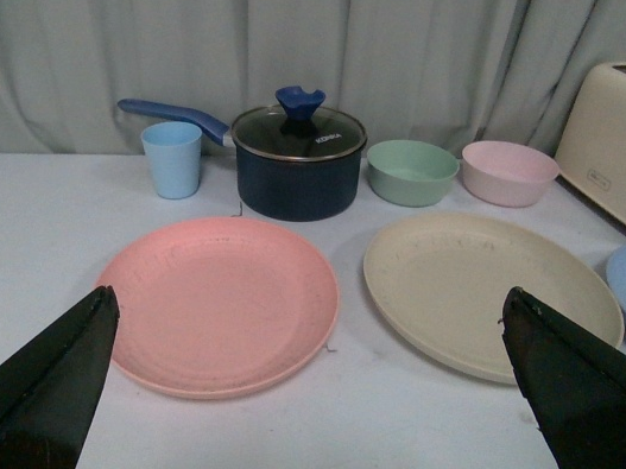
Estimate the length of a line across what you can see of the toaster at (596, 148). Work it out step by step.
Real span ≈ 17.5 cm
Opposite edges: (596, 67), (596, 203)
Span in the image = 203 - 67 = 136 px
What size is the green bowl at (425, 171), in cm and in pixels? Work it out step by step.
Real span ≈ 11.2 cm
Opposite edges: (368, 173), (456, 173)
Span in the image = 456 - 368 = 88 px
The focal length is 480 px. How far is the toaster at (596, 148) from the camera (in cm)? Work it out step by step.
Distance = focal length × real span / span in the image = 480 × 17.5 / 136 = 61.8 cm
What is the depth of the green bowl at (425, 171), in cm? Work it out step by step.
Distance = focal length × real span / span in the image = 480 × 11.2 / 88 = 61.1 cm
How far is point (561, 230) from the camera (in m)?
0.567
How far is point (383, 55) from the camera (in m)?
0.615
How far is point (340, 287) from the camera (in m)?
0.479
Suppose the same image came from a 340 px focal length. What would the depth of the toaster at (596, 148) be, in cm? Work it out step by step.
Distance = focal length × real span / span in the image = 340 × 17.5 / 136 = 43.8 cm
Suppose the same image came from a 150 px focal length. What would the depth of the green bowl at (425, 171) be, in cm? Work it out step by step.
Distance = focal length × real span / span in the image = 150 × 11.2 / 88 = 19.1 cm
